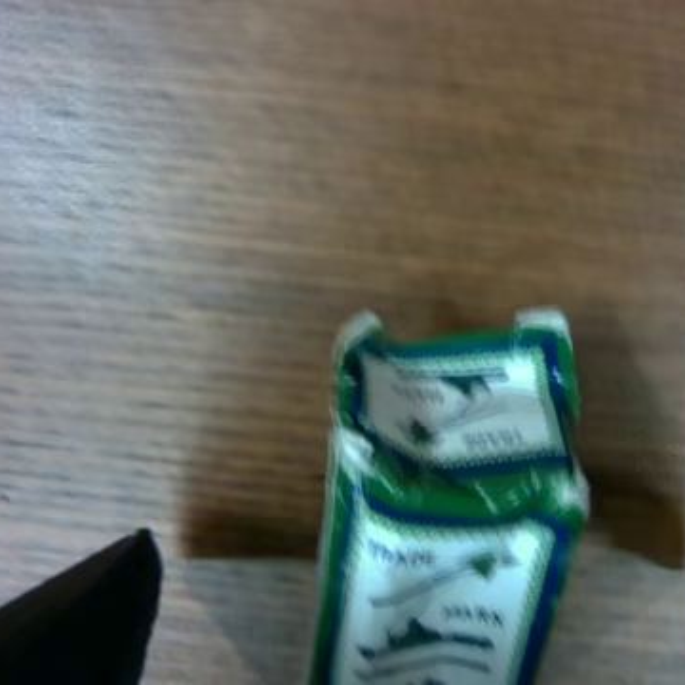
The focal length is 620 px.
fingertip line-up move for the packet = Right 0.3 cm; up 2.3 cm
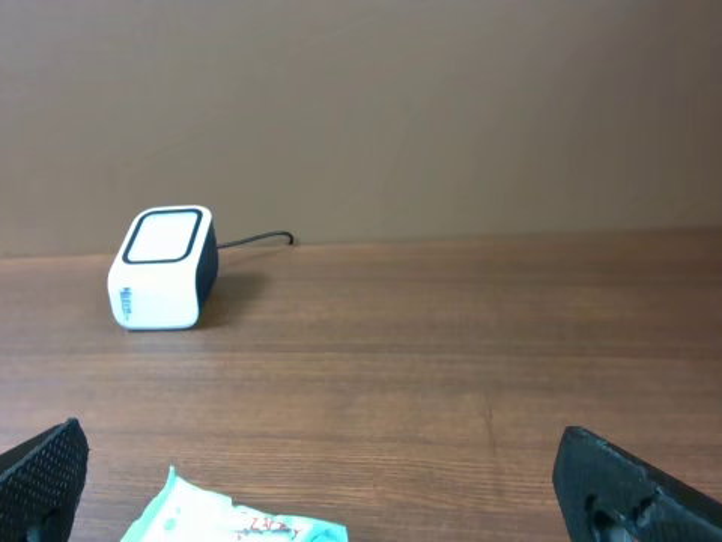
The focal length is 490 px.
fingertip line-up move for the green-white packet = Left 7.0 cm; down 15.4 cm
